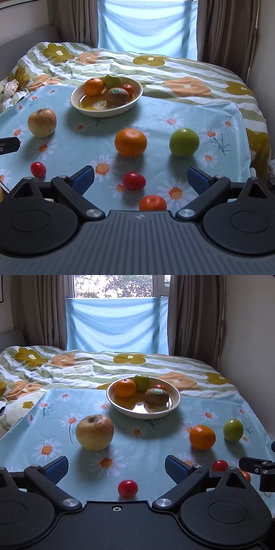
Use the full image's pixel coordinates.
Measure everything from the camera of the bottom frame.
Does the wrinkled skin @ (94,433) stretch wider than 150 mm?
No
checking depth order, the wrinkled skin @ (94,433) or the small red cherry tomato @ (128,488) nearer the camera?
The small red cherry tomato
